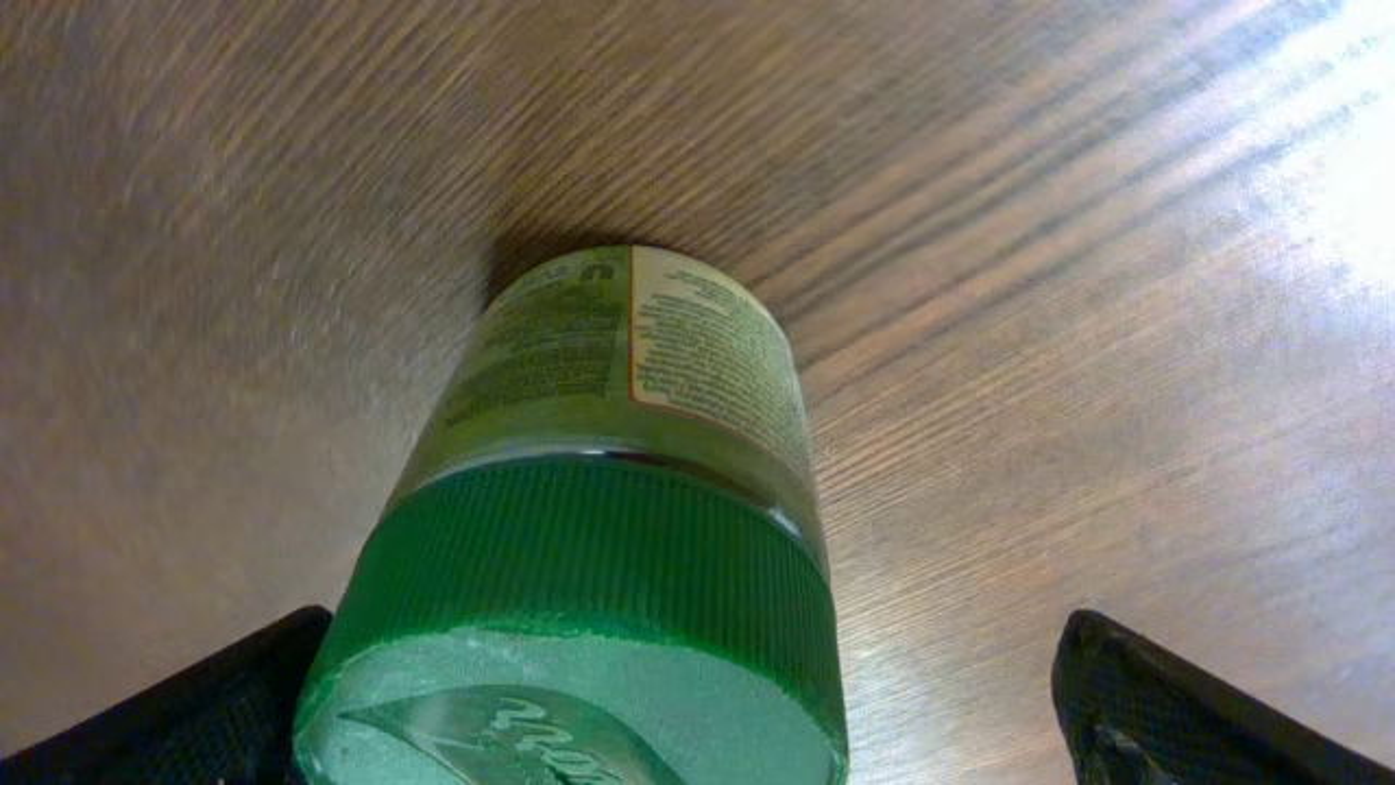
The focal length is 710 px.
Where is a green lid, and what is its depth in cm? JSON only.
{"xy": [583, 639], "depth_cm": 6.9}
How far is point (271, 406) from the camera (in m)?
0.16
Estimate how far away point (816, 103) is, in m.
0.12
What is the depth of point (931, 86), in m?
0.12
